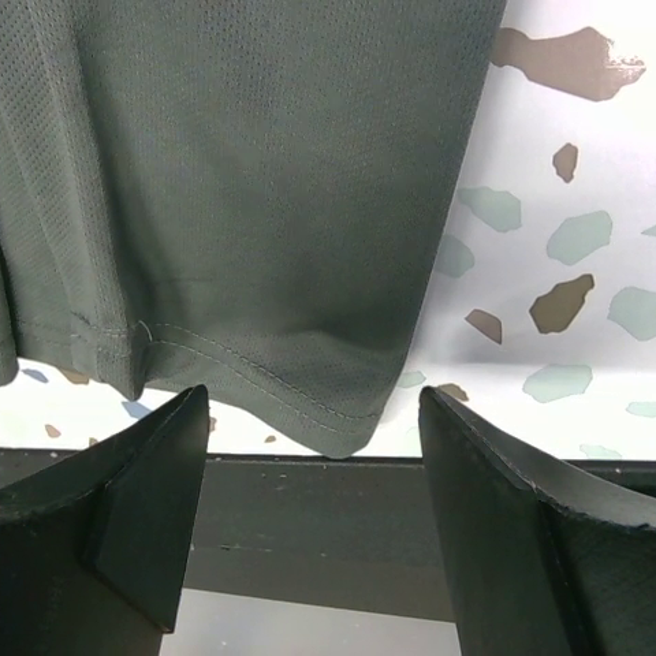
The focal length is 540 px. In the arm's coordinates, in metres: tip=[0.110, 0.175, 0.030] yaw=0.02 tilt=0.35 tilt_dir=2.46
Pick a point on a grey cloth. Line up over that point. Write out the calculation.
Grey cloth: pixel (172, 194)
Where the gripper would land: (327, 367)
Offset right in the picture ≈ -0.046 m
Offset up in the picture ≈ 0.046 m
Picture right, in the arm's axes = (cos(yaw), sin(yaw)) = (cos(0.02), sin(0.02)) = (1.000, 0.020)
Picture up, in the arm's axes = (-sin(yaw), cos(yaw)) = (-0.020, 1.000)
Move = offset right × picture right + offset up × picture up = -0.046 × (1.000, 0.020) + 0.046 × (-0.020, 1.000) = (-0.047, 0.045) m
Target = tip + move = (0.110, 0.175) + (-0.047, 0.045) = (0.063, 0.220) m
Length of the move = √((-0.047)² + 0.045²) = 0.065 m
Already lined up (within 0.02 m)? 0.065 ≥ 0.02, so no
